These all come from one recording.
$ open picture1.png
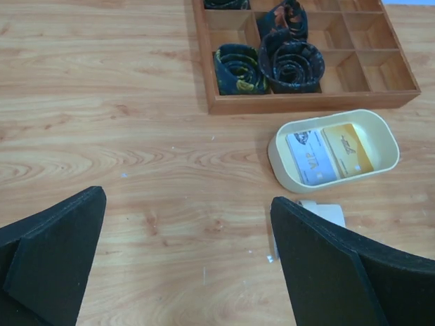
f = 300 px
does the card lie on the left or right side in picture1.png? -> Right
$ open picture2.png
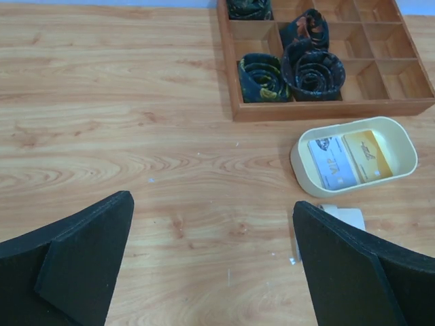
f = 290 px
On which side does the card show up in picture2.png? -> Right
